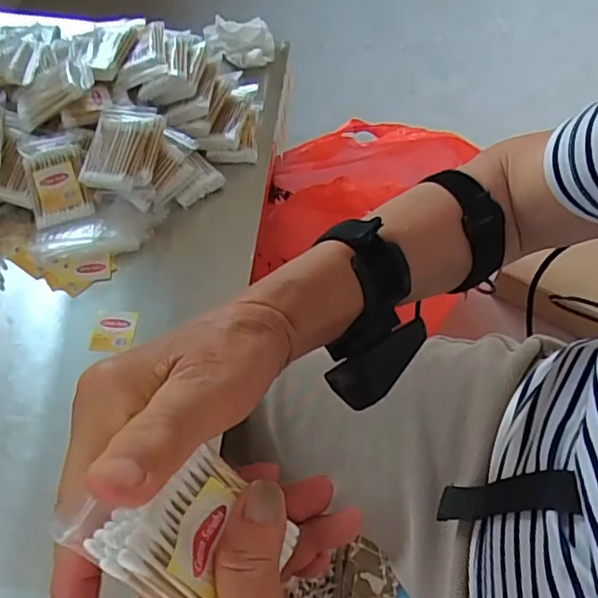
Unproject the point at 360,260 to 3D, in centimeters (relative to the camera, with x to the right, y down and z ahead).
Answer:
(3.2, -2.0, 30.5)

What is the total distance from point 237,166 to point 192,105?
0.269ft

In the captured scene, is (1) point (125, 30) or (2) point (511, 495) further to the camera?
(1) point (125, 30)

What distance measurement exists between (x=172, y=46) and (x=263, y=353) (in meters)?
0.512

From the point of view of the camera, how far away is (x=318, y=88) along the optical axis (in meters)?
1.507

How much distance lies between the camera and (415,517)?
0.429m

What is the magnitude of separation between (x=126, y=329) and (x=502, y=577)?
1.256 ft

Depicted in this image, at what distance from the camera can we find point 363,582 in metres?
0.880

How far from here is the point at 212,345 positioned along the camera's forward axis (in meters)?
0.237

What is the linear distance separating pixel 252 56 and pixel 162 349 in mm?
580

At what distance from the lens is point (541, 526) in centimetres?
31.8

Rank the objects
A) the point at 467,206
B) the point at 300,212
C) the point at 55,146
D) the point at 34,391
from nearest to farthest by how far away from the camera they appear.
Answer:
the point at 467,206, the point at 34,391, the point at 55,146, the point at 300,212

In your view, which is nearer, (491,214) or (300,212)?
(491,214)

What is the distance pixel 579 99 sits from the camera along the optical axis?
1633 mm

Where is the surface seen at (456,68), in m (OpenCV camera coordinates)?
(0.386, -0.566, 1.438)

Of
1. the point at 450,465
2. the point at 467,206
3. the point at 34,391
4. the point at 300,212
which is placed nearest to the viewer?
the point at 467,206

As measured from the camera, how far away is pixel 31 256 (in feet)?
1.929

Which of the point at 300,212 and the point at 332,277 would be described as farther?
the point at 300,212

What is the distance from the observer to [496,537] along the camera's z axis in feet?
1.157

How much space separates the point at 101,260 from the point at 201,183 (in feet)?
0.433

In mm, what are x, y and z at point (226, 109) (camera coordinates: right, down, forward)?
(-83, -214, 663)

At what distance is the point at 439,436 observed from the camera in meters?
0.455

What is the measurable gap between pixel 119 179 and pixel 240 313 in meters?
0.367
